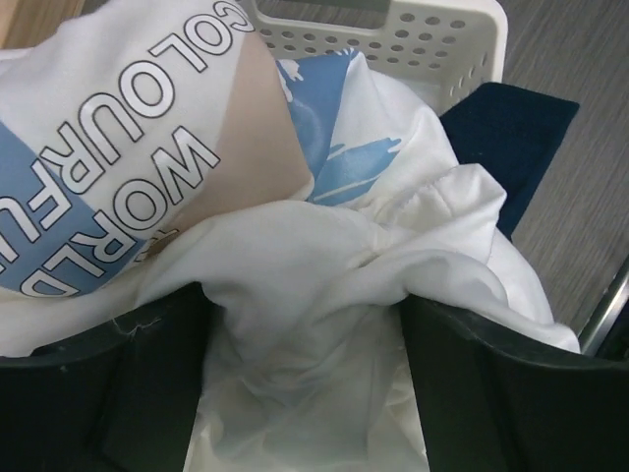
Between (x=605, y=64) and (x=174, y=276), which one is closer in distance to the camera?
(x=174, y=276)

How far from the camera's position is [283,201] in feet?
0.361

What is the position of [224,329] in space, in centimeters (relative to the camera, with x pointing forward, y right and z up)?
(11.9, -2.8, -2.9)

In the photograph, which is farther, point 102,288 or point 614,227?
point 614,227

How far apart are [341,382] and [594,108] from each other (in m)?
0.295

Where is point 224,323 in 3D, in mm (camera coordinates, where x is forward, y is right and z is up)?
(119, -28, -26)

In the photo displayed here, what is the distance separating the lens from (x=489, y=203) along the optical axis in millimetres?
122

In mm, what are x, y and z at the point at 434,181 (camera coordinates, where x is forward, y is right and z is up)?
(125, 39, 18)

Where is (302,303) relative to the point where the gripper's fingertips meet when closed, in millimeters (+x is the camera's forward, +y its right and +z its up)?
(-40, -1, -2)

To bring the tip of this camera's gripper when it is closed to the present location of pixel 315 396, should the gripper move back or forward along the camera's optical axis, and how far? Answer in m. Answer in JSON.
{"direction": "back", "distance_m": 0.027}

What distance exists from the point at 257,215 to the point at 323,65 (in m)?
0.058

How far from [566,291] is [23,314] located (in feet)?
1.063

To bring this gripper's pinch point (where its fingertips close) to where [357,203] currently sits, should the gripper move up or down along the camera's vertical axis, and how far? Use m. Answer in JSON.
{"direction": "up", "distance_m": 0.028}

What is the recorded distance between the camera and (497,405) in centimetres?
7.2

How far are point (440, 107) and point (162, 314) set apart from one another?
243 mm

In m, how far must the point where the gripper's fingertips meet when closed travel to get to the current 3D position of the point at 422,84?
0.185

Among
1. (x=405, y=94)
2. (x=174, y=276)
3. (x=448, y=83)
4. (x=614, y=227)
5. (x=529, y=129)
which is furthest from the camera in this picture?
(x=614, y=227)

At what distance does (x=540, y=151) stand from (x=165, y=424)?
194 millimetres

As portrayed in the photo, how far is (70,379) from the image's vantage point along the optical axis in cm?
5.8

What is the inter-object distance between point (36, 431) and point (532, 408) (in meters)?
0.076

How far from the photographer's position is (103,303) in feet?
0.356

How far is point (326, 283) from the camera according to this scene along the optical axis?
11.0 centimetres

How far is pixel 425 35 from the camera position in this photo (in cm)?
22.8

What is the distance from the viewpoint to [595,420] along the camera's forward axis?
5.2 cm

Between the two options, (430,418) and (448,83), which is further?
(448,83)

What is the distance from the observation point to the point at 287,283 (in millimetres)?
108

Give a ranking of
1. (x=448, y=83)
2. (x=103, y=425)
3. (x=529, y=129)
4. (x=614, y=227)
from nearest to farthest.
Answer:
(x=103, y=425) < (x=529, y=129) < (x=448, y=83) < (x=614, y=227)
